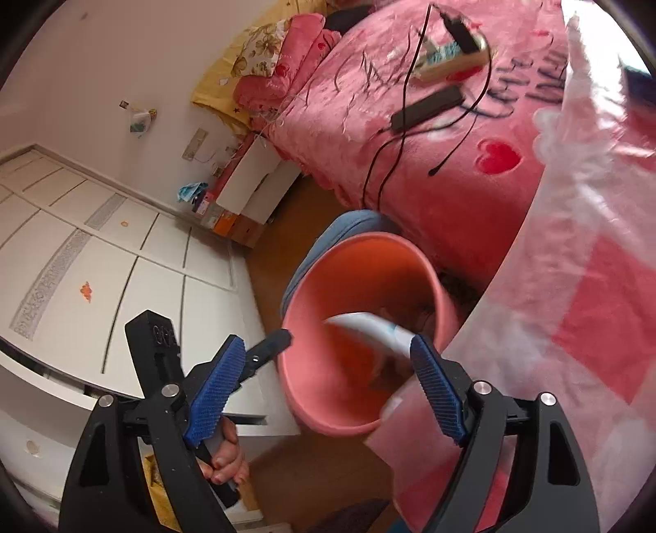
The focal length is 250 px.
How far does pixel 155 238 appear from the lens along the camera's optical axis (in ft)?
4.340

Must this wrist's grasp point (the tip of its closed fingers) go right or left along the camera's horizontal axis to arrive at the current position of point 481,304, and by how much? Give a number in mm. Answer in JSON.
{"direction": "right", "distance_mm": 77}

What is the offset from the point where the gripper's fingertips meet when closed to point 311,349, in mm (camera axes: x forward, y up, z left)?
(208, -70, 27)

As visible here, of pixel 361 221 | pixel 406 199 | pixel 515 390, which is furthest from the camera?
pixel 361 221

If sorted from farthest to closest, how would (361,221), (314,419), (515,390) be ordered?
(361,221)
(314,419)
(515,390)

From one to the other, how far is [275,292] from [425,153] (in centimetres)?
123.4

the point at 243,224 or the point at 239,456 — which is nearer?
the point at 239,456

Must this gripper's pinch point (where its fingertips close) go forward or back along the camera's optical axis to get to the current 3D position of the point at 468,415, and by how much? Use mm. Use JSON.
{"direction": "back", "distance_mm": 71}

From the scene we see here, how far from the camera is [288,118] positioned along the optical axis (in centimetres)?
93.8

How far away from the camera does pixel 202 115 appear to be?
141.3 centimetres

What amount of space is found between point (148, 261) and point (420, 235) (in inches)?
53.63

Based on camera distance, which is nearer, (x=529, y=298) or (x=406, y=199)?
(x=529, y=298)

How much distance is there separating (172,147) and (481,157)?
1.994 m

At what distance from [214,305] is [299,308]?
3.601ft

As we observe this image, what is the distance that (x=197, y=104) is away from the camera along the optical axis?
1322 millimetres

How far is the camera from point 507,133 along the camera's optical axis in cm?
19.7

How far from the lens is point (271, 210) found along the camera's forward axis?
1.701 m

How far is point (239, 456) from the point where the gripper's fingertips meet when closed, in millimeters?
188

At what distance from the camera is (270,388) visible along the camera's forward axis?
104.1 cm

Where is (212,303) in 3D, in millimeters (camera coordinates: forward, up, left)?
(1263, -171, 638)

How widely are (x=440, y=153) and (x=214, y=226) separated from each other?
167.6 centimetres

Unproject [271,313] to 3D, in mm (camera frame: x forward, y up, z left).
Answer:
(1370, -232, 326)

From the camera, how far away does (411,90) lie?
1.244 ft

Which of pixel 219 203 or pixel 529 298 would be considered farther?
pixel 219 203

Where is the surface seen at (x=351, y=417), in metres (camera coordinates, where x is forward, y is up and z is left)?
(0.243, -0.159, -0.023)

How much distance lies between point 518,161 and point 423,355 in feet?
0.733

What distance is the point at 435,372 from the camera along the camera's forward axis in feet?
0.260
